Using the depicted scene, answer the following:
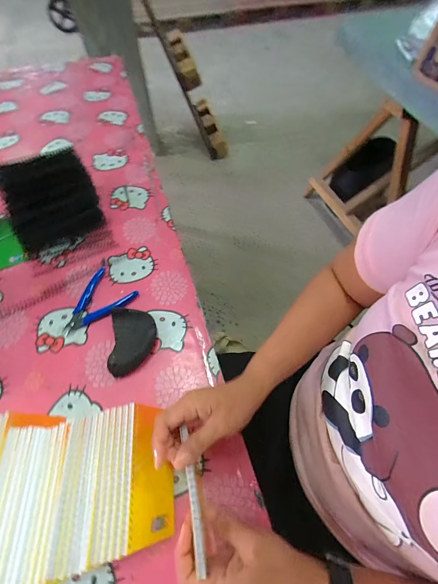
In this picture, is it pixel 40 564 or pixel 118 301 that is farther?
pixel 118 301

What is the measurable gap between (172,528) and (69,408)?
0.645ft

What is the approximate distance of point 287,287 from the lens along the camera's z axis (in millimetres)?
1573

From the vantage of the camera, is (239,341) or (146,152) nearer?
(146,152)

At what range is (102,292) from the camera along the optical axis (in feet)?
1.582

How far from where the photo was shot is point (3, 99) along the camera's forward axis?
793 millimetres

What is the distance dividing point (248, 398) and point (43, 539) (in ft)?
0.749

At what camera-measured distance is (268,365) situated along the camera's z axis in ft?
1.093

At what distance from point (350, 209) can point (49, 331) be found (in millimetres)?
1429

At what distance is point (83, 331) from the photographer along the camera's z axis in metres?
0.444

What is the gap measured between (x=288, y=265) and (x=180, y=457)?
1.455 metres

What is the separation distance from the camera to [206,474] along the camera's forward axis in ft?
1.153

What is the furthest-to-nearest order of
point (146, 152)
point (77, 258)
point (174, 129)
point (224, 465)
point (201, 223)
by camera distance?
point (174, 129) > point (201, 223) > point (146, 152) > point (77, 258) > point (224, 465)

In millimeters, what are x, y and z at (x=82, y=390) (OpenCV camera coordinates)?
(-192, 139, 399)

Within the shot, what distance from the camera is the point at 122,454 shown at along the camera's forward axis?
0.976ft

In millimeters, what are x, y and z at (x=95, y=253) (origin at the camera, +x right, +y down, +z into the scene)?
(-228, -72, 524)

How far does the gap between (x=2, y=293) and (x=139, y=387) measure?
293 mm

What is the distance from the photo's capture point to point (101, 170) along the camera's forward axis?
64.4 centimetres

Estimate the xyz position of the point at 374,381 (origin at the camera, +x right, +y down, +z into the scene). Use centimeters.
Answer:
(13.8, 8.0, 25.2)

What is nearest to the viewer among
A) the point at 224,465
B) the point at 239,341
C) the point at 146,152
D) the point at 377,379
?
the point at 377,379

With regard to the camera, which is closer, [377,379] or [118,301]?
[377,379]

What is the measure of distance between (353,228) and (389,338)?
1.405 metres

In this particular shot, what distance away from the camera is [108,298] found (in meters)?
0.475
